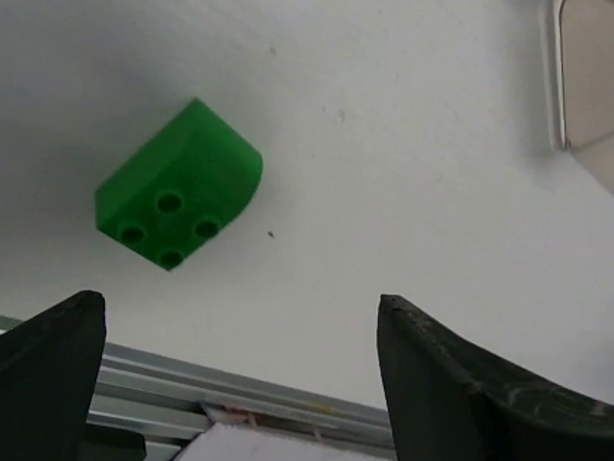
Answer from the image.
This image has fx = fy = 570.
Could you estimate how far the spot at 276,221 is from the camera? Measure in millimetres. No need to be exact. Don't use digits.
Answer:
Two hundred sixteen millimetres.
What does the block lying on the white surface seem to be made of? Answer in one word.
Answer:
Plastic
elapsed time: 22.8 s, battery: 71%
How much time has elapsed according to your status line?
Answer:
22.8 seconds
In terms of distance to the camera, which is greater: the spot at 108,264 or the green brick at 180,186?
Answer:
The spot at 108,264.
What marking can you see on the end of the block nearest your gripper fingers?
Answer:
It has four dark round holes or dots.
Which one is more in the foreground, the spot at 413,422 or the spot at 164,123?
Answer:
The spot at 413,422.
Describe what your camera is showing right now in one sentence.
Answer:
A green block with a curved side lies on a white surface, with two black gripper fingers at the bottom, metal rails along the lower edge and part of a pale metallic-looking object at the upper right.
